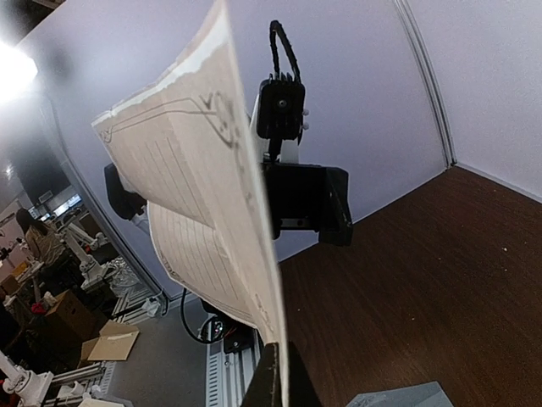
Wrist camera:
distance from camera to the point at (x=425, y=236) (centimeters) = 58.8
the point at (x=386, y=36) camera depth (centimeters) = 66.1
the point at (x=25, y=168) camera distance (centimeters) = 61.7
